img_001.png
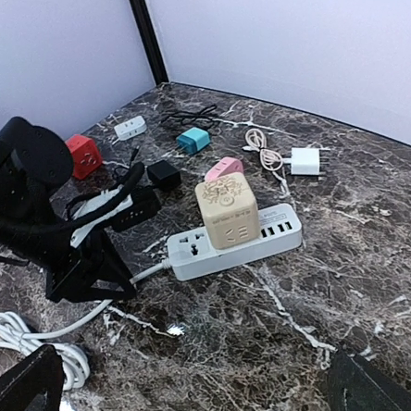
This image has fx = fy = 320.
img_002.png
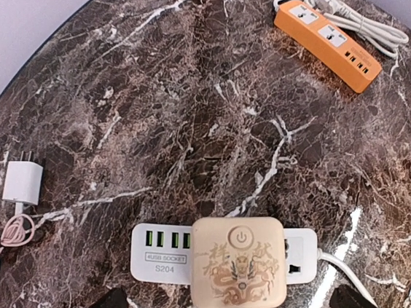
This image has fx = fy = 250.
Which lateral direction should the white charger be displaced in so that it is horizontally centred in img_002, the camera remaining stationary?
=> right
